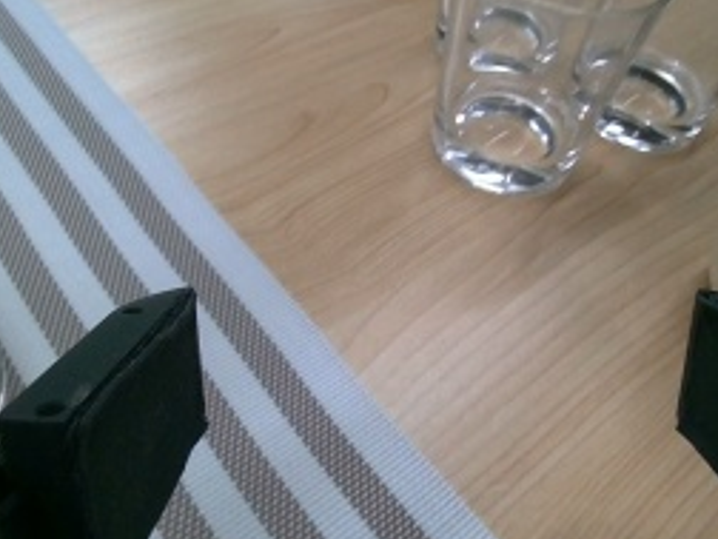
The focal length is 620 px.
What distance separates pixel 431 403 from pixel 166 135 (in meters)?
0.154

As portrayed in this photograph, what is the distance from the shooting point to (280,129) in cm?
26.5

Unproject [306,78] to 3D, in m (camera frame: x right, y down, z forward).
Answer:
(-0.024, -0.088, 0.288)

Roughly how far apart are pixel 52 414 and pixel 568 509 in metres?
0.155

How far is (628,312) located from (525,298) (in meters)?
0.039

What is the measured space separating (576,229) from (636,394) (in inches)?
2.87

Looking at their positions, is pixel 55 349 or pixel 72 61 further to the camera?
pixel 72 61

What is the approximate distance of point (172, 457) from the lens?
86mm

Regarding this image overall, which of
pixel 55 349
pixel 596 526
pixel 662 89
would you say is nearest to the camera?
pixel 596 526

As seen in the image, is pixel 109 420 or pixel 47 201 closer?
pixel 109 420

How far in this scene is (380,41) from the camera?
1.022 ft

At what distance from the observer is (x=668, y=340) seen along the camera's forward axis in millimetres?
215

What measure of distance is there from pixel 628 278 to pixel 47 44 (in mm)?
271

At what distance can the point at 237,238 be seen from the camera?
0.227 meters

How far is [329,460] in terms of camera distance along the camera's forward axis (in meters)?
0.179

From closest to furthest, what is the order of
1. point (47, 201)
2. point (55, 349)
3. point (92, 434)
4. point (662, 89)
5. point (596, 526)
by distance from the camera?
point (92, 434), point (596, 526), point (55, 349), point (47, 201), point (662, 89)

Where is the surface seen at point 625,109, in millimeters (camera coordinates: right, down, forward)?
(119, -72, 273)

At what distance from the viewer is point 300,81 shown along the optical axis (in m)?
0.287

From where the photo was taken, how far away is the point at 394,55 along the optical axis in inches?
12.00

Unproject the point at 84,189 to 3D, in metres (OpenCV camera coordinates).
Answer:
(-0.102, -0.030, 0.235)

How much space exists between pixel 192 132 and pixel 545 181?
0.481 ft

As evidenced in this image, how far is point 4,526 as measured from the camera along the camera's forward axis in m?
0.063

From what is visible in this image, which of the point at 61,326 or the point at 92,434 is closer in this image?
the point at 92,434
